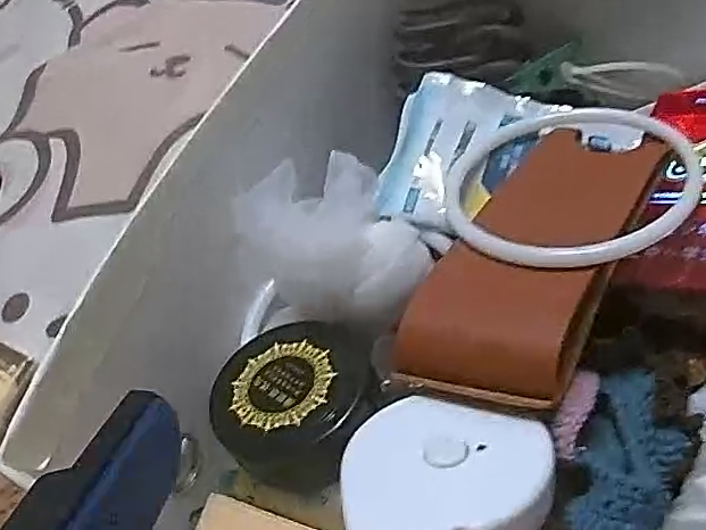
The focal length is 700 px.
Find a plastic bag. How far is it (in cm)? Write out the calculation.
Pixel: (347, 266)
Edge pixels: (276, 286), (377, 215)
Size in pixels = √((377 − 276)² + (286 − 215)²) = 123 px
True size ≈ 3.7 cm
Distance from the camera = focal length × true size ÷ size in pixels = 700 × 3.7 ÷ 123 = 21.1 cm
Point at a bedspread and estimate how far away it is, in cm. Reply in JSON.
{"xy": [114, 25], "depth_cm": 54.1}
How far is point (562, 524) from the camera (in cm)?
16.0
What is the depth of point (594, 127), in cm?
24.2
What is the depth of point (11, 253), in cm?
37.4
